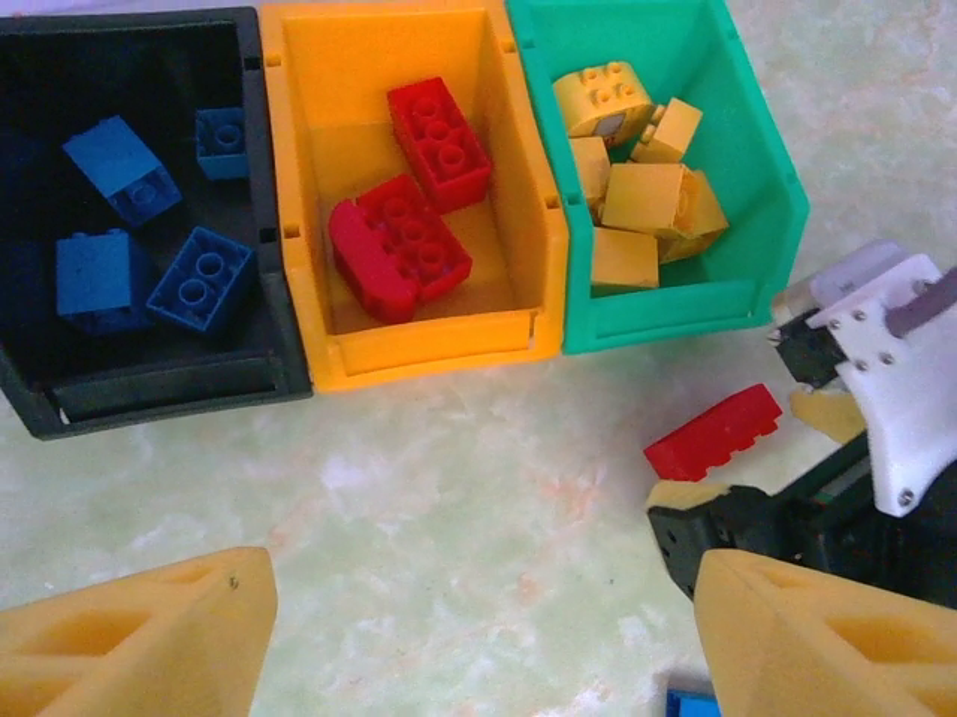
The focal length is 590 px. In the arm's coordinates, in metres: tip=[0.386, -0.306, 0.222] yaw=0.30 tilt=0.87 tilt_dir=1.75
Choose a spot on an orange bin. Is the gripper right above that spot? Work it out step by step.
Orange bin: at (434, 351)
Where the gripper would land: (429, 561)
Gap right in the picture ≈ -0.004 m
Gap up in the picture ≈ 0.093 m
Picture right, in the arm's axes = (cos(yaw), sin(yaw)) = (cos(0.30), sin(0.30)) = (0.955, 0.296)
Picture up, in the arm's axes = (-sin(yaw), cos(yaw)) = (-0.296, 0.955)
Move = gap right · picture right + gap up · picture up = -0.004 · (0.955, 0.296) + 0.093 · (-0.296, 0.955) = (-0.031, 0.088) m
Goal = tip + move = (0.386, -0.306) + (-0.031, 0.088) = (0.355, -0.218) m
Length of the move = √((-0.031)² + 0.088²) = 0.093 m
Lined up (within 0.02 m)? 0.093 ≥ 0.02, so no
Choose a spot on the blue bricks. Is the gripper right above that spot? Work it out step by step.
Blue bricks: at (195, 277)
Where the gripper would land: (429, 561)
Gap right in the picture ≈ -0.126 m
Gap up in the picture ≈ 0.134 m
Picture right, in the arm's axes = (cos(yaw), sin(yaw)) = (cos(0.30), sin(0.30)) = (0.955, 0.296)
Picture up, in the arm's axes = (-sin(yaw), cos(yaw)) = (-0.296, 0.955)
Move = gap right · picture right + gap up · picture up = -0.126 · (0.955, 0.296) + 0.134 · (-0.296, 0.955) = (-0.160, 0.091) m
Goal = tip + move = (0.386, -0.306) + (-0.160, 0.091) = (0.226, -0.215) m
Length of the move = √((-0.160)² + 0.091²) = 0.184 m
Lined up (within 0.02 m)? 0.184 ≥ 0.02, so no
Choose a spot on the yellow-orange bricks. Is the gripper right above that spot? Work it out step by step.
Yellow-orange bricks: at (637, 194)
Where the gripper would land: (429, 561)
Gap right in the picture ≈ 0.095 m
Gap up in the picture ≈ 0.177 m
Picture right, in the arm's axes = (cos(yaw), sin(yaw)) = (cos(0.30), sin(0.30)) = (0.955, 0.296)
Picture up, in the arm's axes = (-sin(yaw), cos(yaw)) = (-0.296, 0.955)
Move = gap right · picture right + gap up · picture up = 0.095 · (0.955, 0.296) + 0.177 · (-0.296, 0.955) = (0.038, 0.197) m
Goal = tip + move = (0.386, -0.306) + (0.038, 0.197) = (0.424, -0.109) m
Length of the move = √(0.038² + 0.197²) = 0.201 m
Lined up (within 0.02 m)? 0.201 ≥ 0.02, so no
